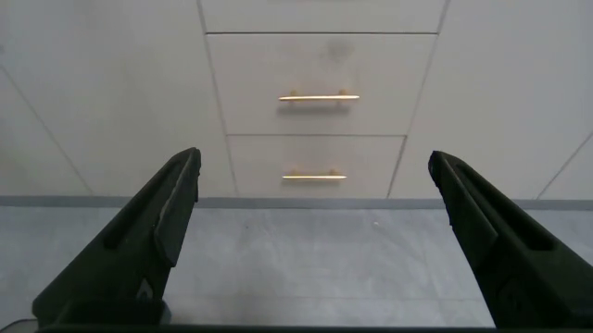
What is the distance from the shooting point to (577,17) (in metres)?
0.507

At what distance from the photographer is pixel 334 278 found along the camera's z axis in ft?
2.402

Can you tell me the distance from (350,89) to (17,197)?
941 millimetres

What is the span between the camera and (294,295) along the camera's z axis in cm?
70.8

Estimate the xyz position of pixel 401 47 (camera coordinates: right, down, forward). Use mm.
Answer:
(189, -208, 535)

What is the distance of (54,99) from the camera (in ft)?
1.973

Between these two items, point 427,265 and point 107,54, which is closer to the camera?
point 107,54

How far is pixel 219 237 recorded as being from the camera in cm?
79.6

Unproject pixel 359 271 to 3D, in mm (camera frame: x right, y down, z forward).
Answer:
(160, 262, 743)

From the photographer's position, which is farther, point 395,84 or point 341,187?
point 341,187

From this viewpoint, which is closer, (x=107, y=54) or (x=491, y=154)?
(x=107, y=54)

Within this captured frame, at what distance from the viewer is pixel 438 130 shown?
673 mm

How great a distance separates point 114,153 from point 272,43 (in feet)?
1.504

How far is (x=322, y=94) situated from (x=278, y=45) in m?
0.130

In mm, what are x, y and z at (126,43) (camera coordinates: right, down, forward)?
(-291, -211, 523)

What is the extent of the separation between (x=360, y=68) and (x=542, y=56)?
1.097 ft

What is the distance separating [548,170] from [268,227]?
74.7cm

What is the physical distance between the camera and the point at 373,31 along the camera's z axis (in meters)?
0.516

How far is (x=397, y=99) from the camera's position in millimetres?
611

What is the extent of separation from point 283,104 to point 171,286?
50.3 centimetres

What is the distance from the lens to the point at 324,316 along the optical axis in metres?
0.680
